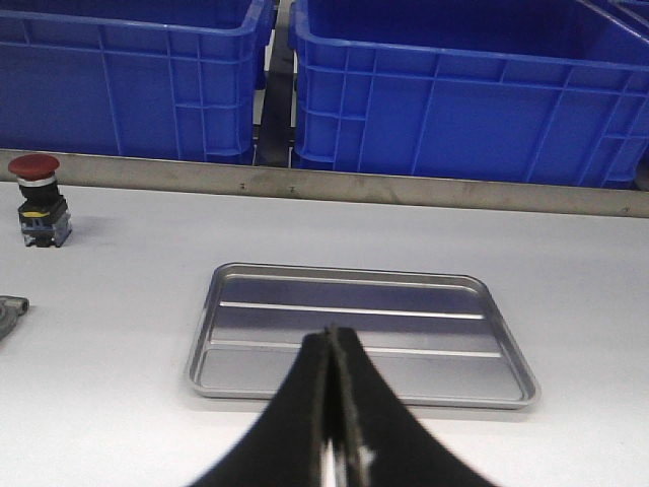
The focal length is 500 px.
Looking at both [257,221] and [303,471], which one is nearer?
[303,471]

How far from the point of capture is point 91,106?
530 millimetres

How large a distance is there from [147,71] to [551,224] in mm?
471

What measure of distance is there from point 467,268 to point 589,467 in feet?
0.691

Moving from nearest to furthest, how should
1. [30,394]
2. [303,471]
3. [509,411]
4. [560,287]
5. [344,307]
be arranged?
[303,471], [30,394], [509,411], [344,307], [560,287]

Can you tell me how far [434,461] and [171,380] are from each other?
29.8cm

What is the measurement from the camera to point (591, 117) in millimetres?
544

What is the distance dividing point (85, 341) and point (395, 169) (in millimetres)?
374

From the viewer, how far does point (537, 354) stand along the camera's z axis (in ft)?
1.264

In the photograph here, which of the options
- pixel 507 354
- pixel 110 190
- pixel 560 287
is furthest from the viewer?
pixel 110 190

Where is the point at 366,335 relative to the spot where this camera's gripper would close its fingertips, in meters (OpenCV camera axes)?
(0.031, 0.047, 0.266)

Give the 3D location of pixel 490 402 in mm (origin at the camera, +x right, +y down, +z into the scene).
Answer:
(112, 113, 334)

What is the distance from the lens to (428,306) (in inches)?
16.51

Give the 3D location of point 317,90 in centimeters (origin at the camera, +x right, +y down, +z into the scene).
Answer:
(-0.4, -14.8, 52.6)

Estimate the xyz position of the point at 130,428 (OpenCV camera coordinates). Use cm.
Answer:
(-11.3, 11.6, 29.8)

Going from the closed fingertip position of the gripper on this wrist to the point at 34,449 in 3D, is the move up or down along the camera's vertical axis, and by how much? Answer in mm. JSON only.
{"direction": "down", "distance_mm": 89}

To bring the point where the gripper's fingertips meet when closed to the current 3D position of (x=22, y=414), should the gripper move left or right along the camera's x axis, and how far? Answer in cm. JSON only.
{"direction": "left", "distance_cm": 18.1}

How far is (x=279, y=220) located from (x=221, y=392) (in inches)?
9.56

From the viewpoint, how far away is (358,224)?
21.33 inches

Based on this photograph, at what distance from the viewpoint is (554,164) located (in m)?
0.583

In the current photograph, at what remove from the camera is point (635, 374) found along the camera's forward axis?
1.233 ft

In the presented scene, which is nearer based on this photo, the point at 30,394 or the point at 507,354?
the point at 30,394

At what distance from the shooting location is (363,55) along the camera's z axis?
49.8cm

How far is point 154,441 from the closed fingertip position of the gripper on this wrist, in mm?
220

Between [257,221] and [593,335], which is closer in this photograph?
[593,335]

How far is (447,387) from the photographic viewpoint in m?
0.345

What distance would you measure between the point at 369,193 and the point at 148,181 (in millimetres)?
255
